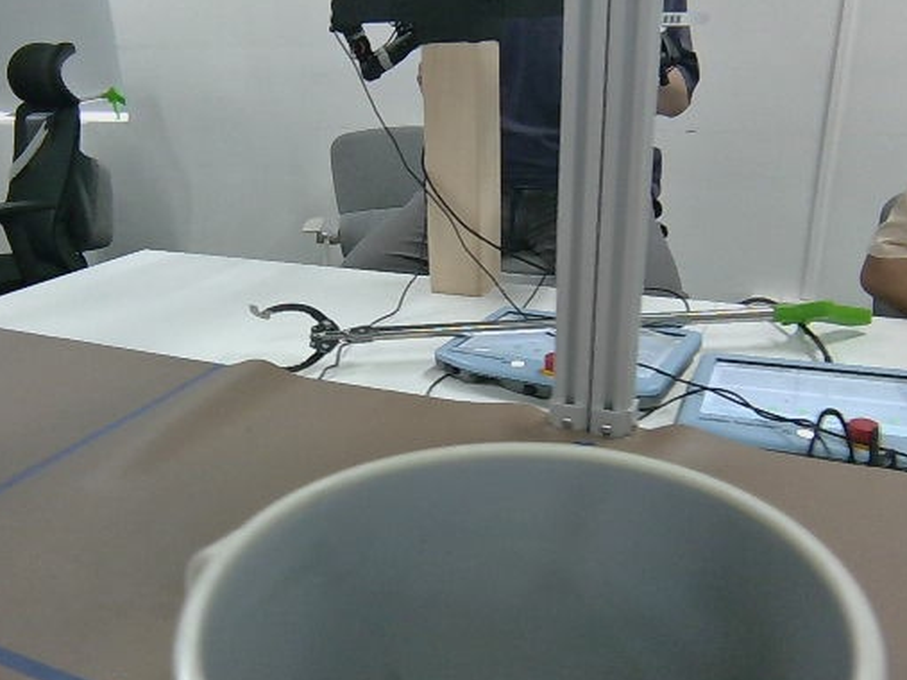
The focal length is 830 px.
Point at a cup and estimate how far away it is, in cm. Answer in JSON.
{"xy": [503, 625], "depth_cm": 13.3}
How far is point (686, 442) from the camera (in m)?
0.656
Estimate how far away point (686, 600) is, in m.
0.121
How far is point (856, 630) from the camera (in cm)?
9.8
